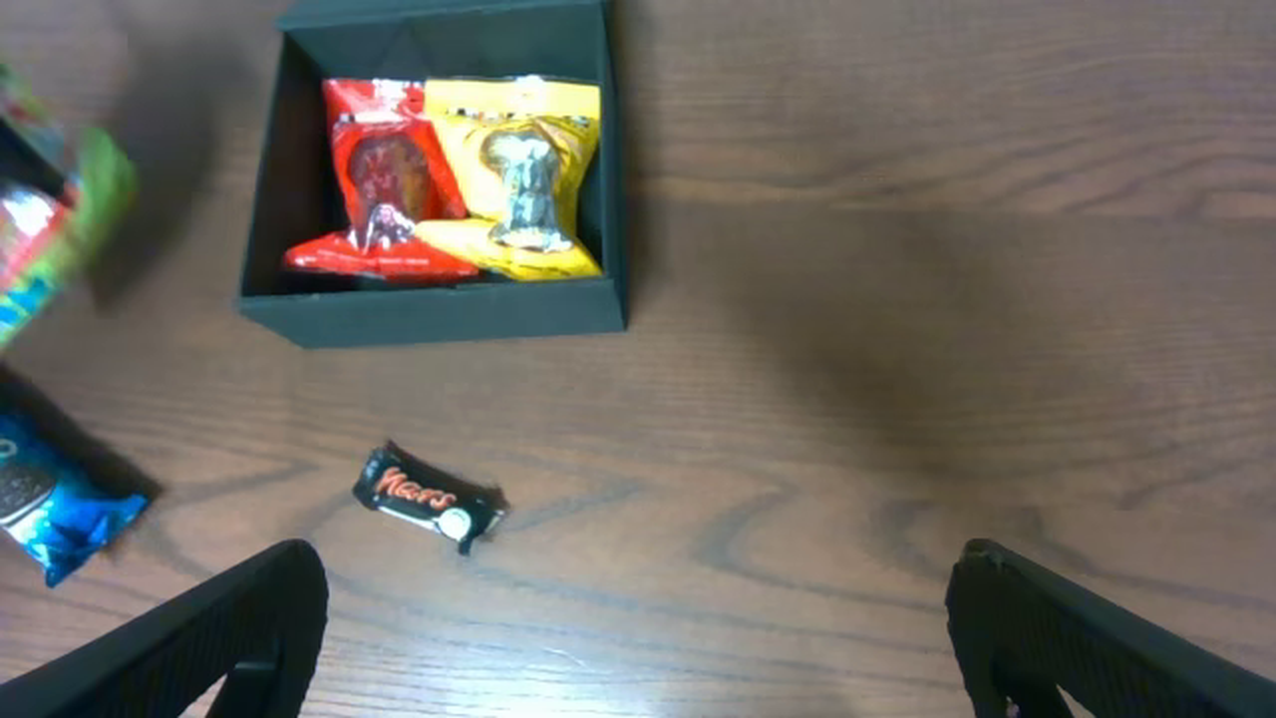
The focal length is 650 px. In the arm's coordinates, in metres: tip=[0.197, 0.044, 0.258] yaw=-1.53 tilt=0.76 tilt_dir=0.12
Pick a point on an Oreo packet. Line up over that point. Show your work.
Oreo packet: at (64, 517)
Going straight down, the gripper lands at: (670, 584)
Error right in the image ≈ -0.326 m
Error up in the image ≈ 0.031 m
Image right, in the arm's axes = (cos(yaw), sin(yaw)) = (cos(-1.53), sin(-1.53)) = (0.041, -0.999)
Image up, in the arm's axes = (-sin(yaw), cos(yaw)) = (0.999, 0.041)
Move = error right * image right + error up * image up = -0.326 * (0.041, -0.999) + 0.031 * (0.999, 0.041) = (0.018, 0.327) m
Goal = tip + move = (0.197, 0.044) + (0.018, 0.327) = (0.215, 0.371) m
Distance to move = sqrt(0.018^2 + 0.327^2) = 0.327 m
Lined up already (within 0.02 m)? 0.327 >= 0.02, so no
